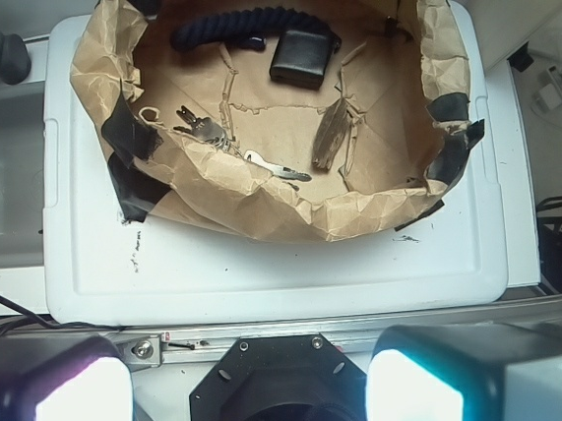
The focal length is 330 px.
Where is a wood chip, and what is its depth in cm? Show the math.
Location: (331, 138)
Opposite edges: (316, 169), (345, 102)
Size in the image = √((345 − 316)² + (169 − 102)²) = 73 px
Real size ≈ 6.6 cm
Distance = focal length × real size ÷ size in the image = 330 × 6.6 ÷ 73 = 29.8 cm
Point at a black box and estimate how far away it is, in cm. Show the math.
Location: (303, 57)
Opposite edges: (293, 85), (309, 33)
Size in the image = √((309 − 293)² + (85 − 33)²) = 54 px
Real size ≈ 4.5 cm
Distance = focal length × real size ÷ size in the image = 330 × 4.5 ÷ 54 = 27.5 cm
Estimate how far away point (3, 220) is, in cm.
28.9
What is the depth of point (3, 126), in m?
0.295
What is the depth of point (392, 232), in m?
0.284
